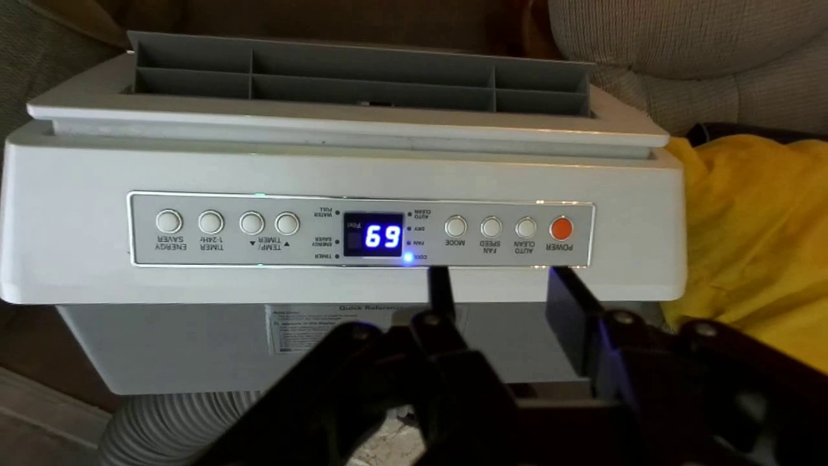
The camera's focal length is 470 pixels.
The real-world width of the display at 372,227 is close to 4 centimetres.
From where the picture was taken, the display at 372,227 is about 32 centimetres away.
The depth of the orange button at 561,225 is 34 centimetres.
